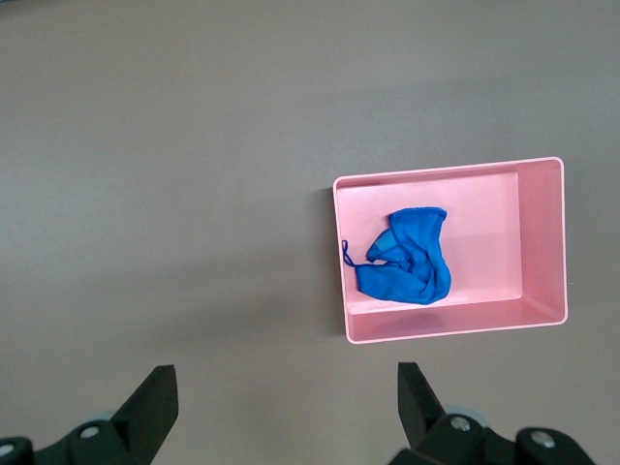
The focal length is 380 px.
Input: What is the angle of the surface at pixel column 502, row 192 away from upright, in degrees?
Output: about 90 deg
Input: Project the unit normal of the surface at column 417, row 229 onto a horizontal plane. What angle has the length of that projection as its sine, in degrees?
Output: about 12 deg
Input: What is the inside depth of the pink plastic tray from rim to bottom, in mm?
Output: about 87 mm
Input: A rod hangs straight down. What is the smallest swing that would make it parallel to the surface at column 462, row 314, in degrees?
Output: about 5 deg
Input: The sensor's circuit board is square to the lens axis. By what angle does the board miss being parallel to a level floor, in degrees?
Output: about 6 deg
